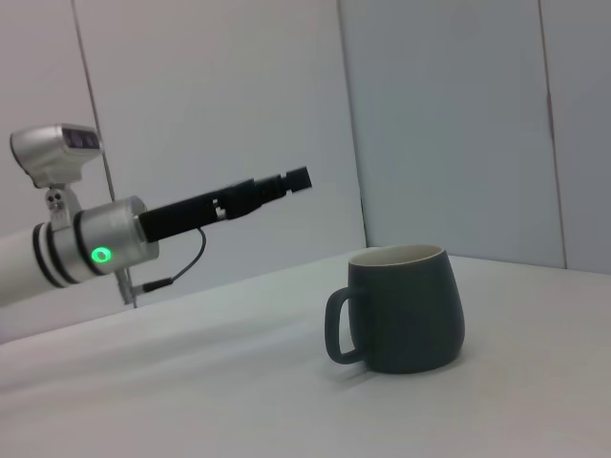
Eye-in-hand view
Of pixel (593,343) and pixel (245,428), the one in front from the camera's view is pixel (245,428).
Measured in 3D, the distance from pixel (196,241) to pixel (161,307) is 11.3 cm.
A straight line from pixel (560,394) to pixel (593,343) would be 10.0 cm long.
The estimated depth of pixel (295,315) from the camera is 66.9 cm.
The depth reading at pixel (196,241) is 86.5 cm.
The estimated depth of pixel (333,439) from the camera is 37.2 cm.
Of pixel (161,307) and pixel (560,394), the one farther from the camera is pixel (161,307).
